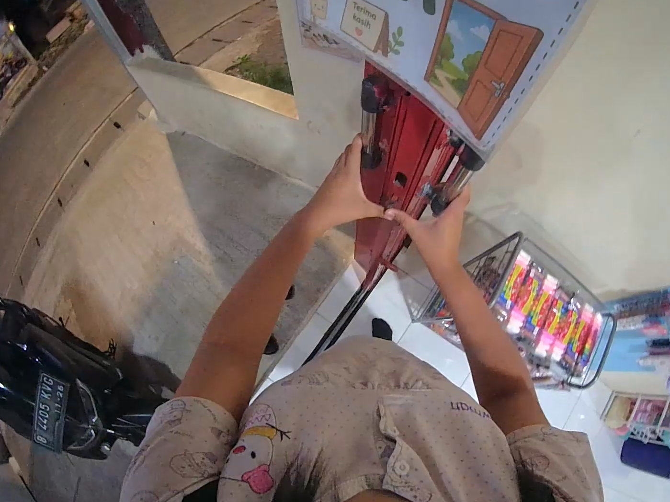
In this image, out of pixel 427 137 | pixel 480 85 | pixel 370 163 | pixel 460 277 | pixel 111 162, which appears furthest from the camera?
pixel 111 162

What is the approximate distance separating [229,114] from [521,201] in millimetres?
1391

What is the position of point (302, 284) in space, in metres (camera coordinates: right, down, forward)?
(-0.172, 0.174, 1.530)

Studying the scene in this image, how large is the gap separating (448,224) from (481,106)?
0.230 metres

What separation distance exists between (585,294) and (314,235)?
2.564ft

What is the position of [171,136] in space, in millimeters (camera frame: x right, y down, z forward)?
(-1341, -939, 2002)

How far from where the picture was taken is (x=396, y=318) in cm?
131.2

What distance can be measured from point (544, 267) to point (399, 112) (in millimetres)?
639

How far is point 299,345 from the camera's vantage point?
52.30 inches

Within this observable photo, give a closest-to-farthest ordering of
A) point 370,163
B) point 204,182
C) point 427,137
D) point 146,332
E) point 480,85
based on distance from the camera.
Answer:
point 480,85 < point 427,137 < point 370,163 < point 146,332 < point 204,182

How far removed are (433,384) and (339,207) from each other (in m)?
0.269

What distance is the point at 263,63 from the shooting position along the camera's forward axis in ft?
8.265

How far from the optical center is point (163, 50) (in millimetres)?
1352

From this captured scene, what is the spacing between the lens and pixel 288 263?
0.397 m

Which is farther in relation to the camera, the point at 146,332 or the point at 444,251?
the point at 146,332

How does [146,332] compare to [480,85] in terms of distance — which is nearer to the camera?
[480,85]

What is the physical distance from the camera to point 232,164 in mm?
1766

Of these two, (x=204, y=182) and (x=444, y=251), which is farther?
(x=204, y=182)

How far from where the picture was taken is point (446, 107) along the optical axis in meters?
0.214

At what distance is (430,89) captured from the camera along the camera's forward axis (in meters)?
0.215

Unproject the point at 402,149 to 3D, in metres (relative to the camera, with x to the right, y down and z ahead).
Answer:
(0.081, -0.125, 0.338)

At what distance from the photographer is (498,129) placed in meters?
0.181

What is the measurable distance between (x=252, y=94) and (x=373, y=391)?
1.253 metres
